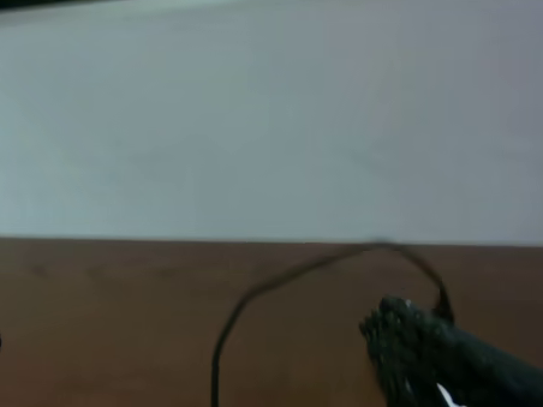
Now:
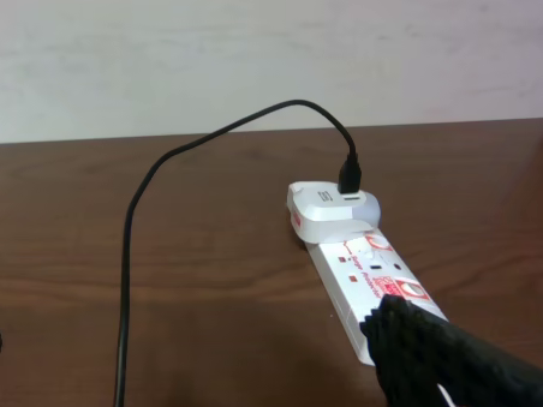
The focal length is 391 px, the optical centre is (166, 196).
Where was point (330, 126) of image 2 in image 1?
[414, 242]
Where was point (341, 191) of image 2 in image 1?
hidden
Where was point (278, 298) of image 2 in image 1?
out of view
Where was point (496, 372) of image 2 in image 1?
on the gripper
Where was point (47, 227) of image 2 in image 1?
[125, 336]
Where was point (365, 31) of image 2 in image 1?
[449, 151]
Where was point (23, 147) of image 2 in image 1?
[102, 243]
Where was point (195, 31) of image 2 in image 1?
[273, 147]
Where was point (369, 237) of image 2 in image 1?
hidden
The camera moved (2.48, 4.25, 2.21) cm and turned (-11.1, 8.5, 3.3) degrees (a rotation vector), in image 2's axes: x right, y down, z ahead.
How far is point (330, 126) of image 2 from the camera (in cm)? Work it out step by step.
Same point in image 1: (414, 242)
Lens distortion: small
Corrected for the turn = (414, 242) rotated by (11.1, -8.5, -3.3) degrees = (339, 154)
Parallax in y = 154 - 126 = 28 px
Pixels from centre = 154 - 196 = -42 px
Depth = (focal length * move down - pixels from centre * move ahead) / parallax = (391 * 4.25 - (-42) * 2.21) / 28 = (1661.75 - (-92.82)) / 28 = 1754.57 / 28 = 62.7 cm
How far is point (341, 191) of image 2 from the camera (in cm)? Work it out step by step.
Same point in image 1: hidden, so can't triangulate
Estimated depth: about 33.8 cm
